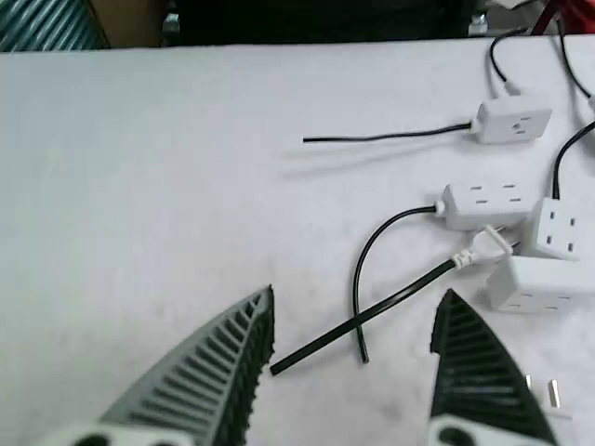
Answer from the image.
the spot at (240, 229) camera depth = 241mm
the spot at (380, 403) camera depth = 192mm
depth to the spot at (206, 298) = 221mm
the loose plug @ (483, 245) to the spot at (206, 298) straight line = 152mm
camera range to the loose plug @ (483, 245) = 232mm
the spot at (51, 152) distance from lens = 279mm
